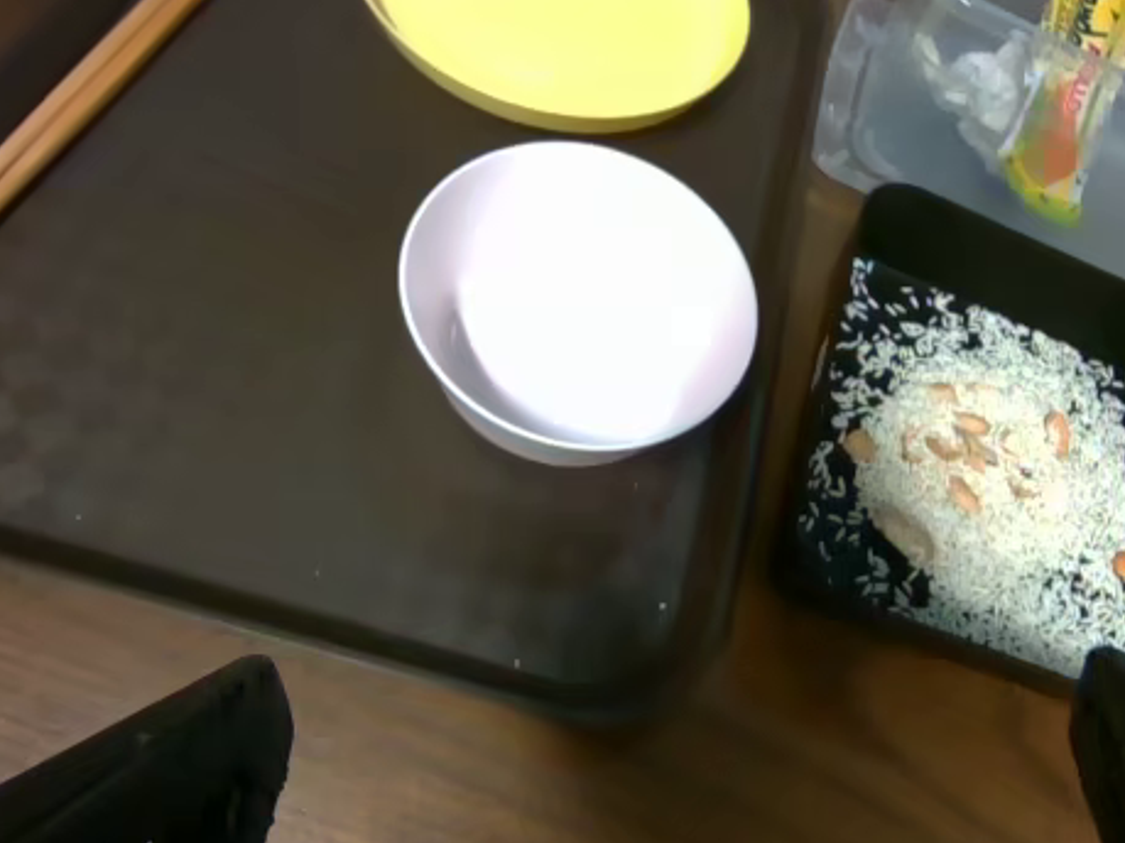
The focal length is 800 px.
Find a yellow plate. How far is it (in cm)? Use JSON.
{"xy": [577, 62], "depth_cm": 36.5}
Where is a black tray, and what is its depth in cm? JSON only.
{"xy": [172, 422], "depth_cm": 25.8}
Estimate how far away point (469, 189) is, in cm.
27.3
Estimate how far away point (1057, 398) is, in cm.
36.1
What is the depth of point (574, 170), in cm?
28.9
